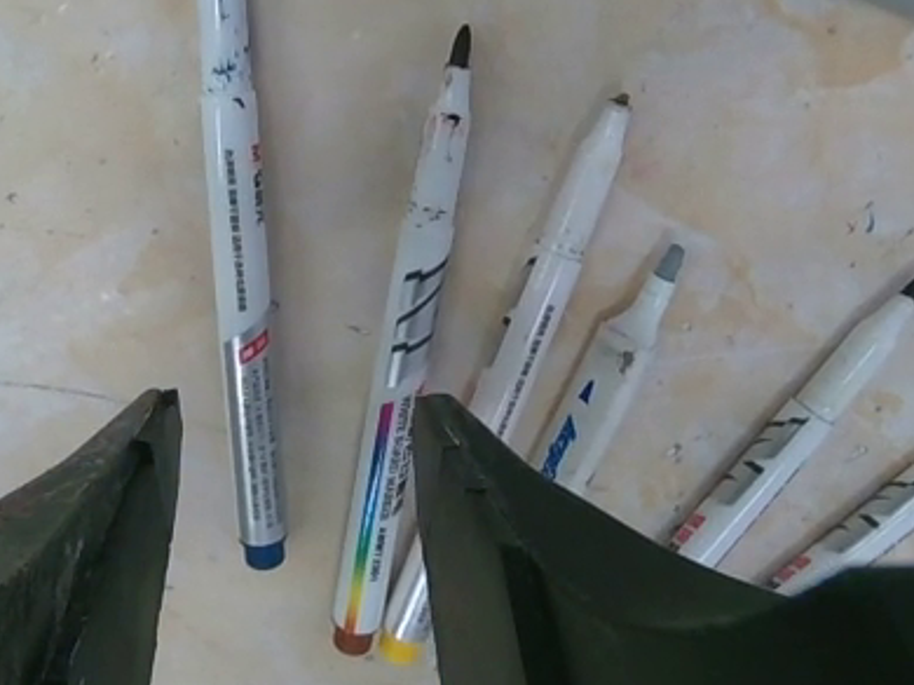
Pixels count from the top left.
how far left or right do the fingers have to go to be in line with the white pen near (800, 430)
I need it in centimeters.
10.2 centimeters right

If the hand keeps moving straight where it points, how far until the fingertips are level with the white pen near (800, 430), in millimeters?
15 millimeters

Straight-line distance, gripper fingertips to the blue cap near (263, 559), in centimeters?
5.9 centimeters

